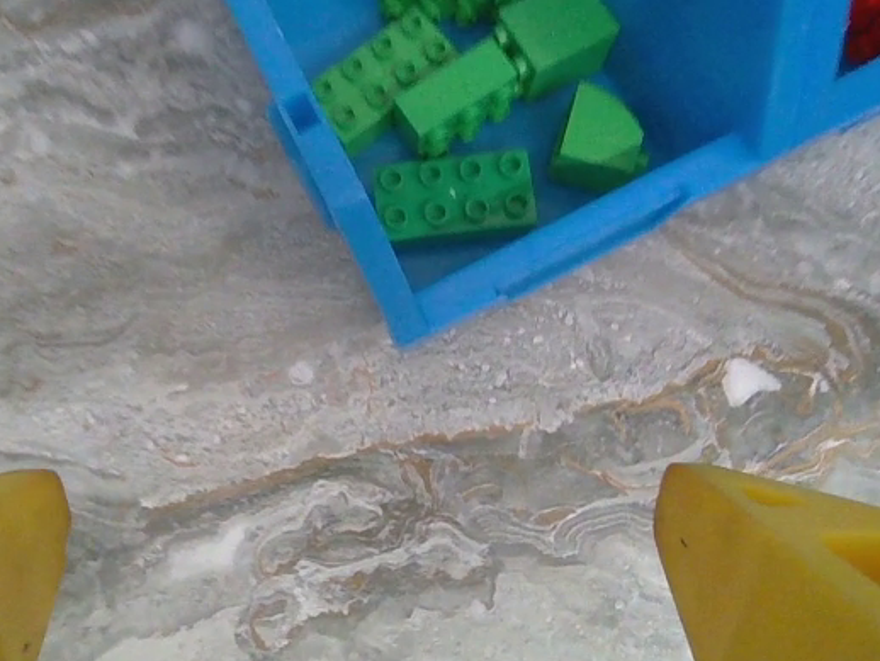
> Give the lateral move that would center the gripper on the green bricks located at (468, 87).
4.4 centimetres right, roughly.
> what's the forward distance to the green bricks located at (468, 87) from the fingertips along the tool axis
20.2 centimetres more.
